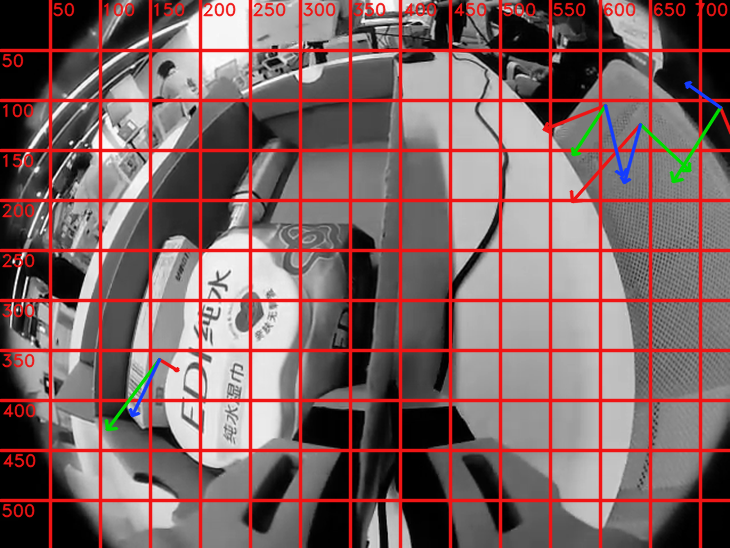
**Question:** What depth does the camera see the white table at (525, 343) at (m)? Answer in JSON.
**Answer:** {"estimate_m": 0.118}

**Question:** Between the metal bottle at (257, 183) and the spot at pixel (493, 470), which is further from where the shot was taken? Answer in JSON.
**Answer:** {"estimate": "metal bottle at (257, 183)"}

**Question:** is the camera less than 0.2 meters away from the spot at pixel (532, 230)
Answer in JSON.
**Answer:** {"estimate": true}

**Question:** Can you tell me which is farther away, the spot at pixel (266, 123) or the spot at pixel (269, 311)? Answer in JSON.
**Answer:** {"estimate": "spot at pixel (266, 123)"}

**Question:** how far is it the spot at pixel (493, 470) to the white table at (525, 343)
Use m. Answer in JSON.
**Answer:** {"estimate_m": 0.094}

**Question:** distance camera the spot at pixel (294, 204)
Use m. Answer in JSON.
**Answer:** {"estimate_m": 0.187}

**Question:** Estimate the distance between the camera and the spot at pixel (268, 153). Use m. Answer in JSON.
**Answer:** {"estimate_m": 0.185}

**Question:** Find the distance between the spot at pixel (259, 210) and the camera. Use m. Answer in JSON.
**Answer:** {"estimate_m": 0.177}

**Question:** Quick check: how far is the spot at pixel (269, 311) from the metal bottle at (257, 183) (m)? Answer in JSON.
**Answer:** {"estimate_m": 0.141}

